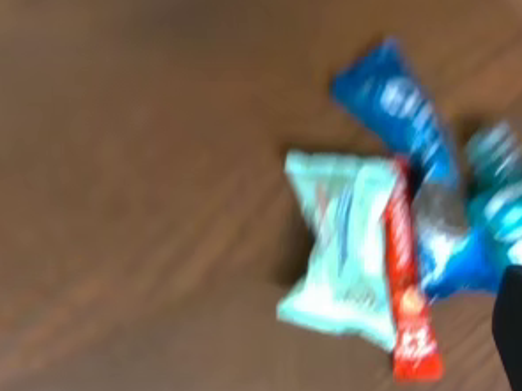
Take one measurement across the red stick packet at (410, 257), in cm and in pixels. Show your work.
Physical size ~ 15.6 cm
Edges: (404, 165), (418, 378)
Size in the image = sqrt((418 - 404)**2 + (378 - 165)**2) = 213 px
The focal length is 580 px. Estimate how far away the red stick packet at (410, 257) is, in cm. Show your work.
Depth = focal length * physical size / size in the image = 580 * 15.6 / 213 = 42.5 cm
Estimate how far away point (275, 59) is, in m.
0.501
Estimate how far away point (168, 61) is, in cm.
49.7
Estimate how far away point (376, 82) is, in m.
0.475
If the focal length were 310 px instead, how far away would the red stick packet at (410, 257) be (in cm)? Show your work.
Depth = focal length * physical size / size in the image = 310 * 15.6 / 213 = 22.7 cm
